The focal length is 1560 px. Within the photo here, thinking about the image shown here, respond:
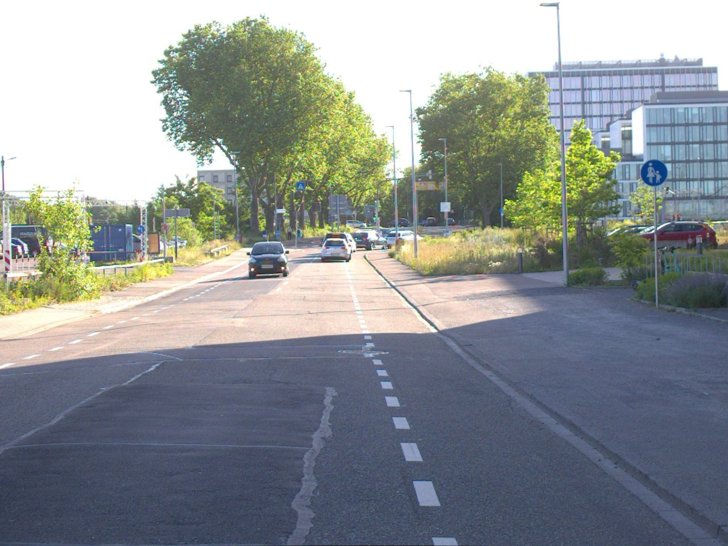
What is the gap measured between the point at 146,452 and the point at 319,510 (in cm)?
259

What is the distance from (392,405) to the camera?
15.6 metres

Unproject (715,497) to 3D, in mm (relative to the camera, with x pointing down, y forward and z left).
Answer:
(1383, 9703, -2180)

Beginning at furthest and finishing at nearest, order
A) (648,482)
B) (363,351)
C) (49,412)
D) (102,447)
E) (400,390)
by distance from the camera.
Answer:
(363,351), (400,390), (49,412), (102,447), (648,482)

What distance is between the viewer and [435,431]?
44.0ft

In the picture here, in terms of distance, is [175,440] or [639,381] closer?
[175,440]

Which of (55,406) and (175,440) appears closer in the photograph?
(175,440)

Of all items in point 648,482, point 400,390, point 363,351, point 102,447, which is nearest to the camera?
point 648,482

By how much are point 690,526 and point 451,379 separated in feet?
33.8

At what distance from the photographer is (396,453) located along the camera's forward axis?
468 inches

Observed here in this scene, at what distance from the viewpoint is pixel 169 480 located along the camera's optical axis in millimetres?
10092

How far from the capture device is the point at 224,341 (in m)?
26.6

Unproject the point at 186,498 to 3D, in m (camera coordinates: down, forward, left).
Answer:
(1.34, 9.34, 1.06)

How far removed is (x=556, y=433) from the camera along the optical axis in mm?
13872

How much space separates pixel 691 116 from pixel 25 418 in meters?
22.4

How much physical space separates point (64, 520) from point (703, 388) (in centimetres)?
1009

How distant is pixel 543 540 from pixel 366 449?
3.77 meters

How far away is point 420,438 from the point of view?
12.9 meters

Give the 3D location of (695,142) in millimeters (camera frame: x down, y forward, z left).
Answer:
(-2828, 33951, -7210)

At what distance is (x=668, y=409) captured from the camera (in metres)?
15.1

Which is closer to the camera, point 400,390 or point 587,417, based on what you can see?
point 587,417

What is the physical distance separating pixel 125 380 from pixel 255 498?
8.72 m

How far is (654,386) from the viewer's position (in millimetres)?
17518
